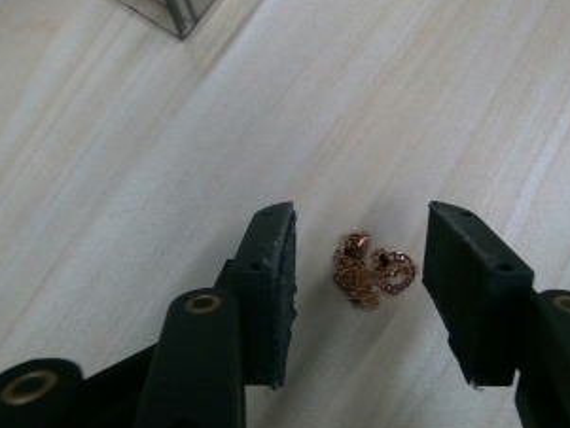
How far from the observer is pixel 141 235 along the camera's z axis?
0.413 ft

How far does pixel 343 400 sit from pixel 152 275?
0.216ft

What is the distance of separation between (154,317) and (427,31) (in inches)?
4.90

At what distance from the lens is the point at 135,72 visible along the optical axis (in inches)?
5.27

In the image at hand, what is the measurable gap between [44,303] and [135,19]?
0.09m

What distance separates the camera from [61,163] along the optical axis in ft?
0.43

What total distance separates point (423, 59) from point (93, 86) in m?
0.10

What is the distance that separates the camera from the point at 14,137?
5.20 inches

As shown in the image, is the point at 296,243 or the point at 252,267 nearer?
the point at 252,267

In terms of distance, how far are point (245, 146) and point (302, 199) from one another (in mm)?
24

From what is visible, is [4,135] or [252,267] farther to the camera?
[4,135]

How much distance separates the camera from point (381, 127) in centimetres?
12.8

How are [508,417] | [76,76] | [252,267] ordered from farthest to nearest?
[76,76], [508,417], [252,267]

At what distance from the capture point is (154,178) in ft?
0.42

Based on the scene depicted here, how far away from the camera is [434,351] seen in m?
0.12

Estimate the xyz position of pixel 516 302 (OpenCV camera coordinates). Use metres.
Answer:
(0.041, 0.015, 0.068)

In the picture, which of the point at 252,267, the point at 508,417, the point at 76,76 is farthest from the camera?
the point at 76,76

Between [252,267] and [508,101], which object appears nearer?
[252,267]

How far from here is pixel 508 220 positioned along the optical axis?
12.2 cm

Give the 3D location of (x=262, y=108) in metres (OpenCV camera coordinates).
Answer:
(-0.007, -0.033, 0.130)

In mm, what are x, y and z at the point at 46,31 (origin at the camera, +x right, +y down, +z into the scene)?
(-75, -58, 137)

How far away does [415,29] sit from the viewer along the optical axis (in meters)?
0.13

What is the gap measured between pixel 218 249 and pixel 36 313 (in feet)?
0.18
